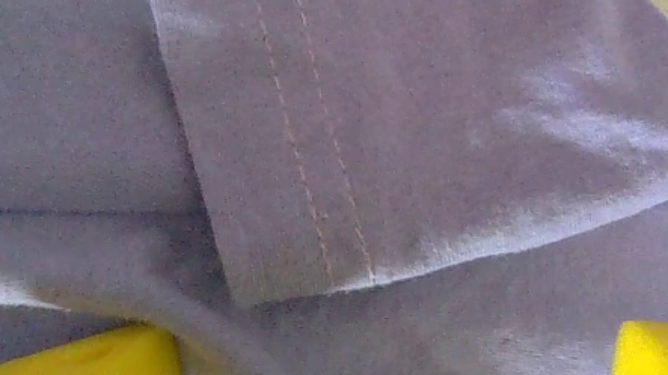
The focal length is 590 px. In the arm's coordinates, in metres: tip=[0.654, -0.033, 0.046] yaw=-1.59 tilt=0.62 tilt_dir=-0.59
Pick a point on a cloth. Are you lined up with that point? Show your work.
Cloth: pixel (424, 97)
Where the gripper would land if lowered vertically: (364, 328)
Error right in the picture ≈ 0.010 m
Error up in the picture ≈ 0.042 m
Picture right, in the arm's axes = (cos(yaw), sin(yaw)) = (cos(-1.59), sin(-1.59)) = (-0.019, -1.000)
Picture up, in the arm's axes = (-sin(yaw), cos(yaw)) = (1.000, -0.019)
Move = error right × picture right + error up × picture up = 0.010 × (-0.019, -1.000) + 0.042 × (1.000, -0.019) = (0.042, -0.011) m
New position = tip + move = (0.654, -0.033) + (0.042, -0.011) = (0.696, -0.044) m
Distance to move = √(0.042² + (-0.011)²) = 0.043 m
Lined up (within 0.02 m)? 0.043 ≥ 0.02, so no
